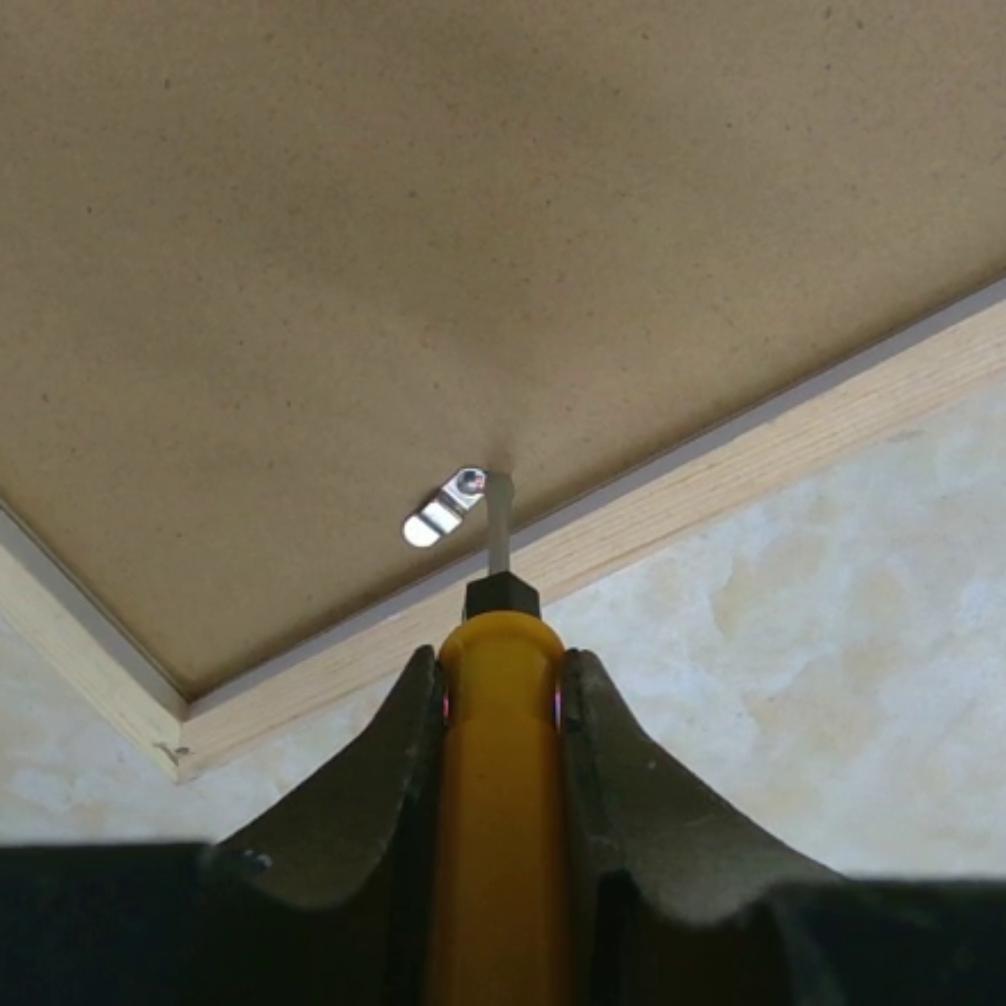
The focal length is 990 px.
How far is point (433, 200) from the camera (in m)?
0.177
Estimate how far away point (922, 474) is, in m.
0.211
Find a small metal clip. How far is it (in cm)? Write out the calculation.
Pixel: (435, 520)
Endpoints: (410, 543), (482, 472)
Apparent span = √((482 - 410)² + (543 - 472)²) = 101 px
Real span ≈ 2.2 cm
Distance from the camera = focal length · real span / apparent span = 990 · 2.2 / 101 = 21.6 cm
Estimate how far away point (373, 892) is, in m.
0.065
